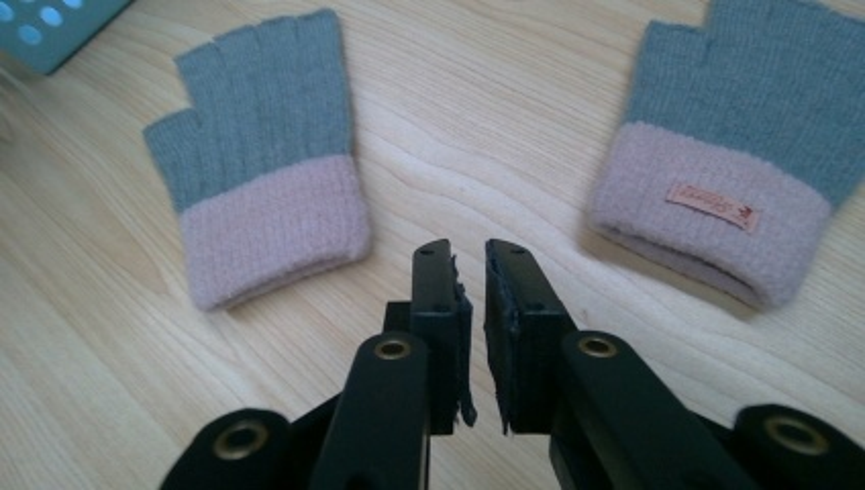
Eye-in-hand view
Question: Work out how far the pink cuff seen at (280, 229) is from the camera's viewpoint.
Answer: roughly 0.188 m

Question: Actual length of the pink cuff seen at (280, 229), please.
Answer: roughly 0.079 m

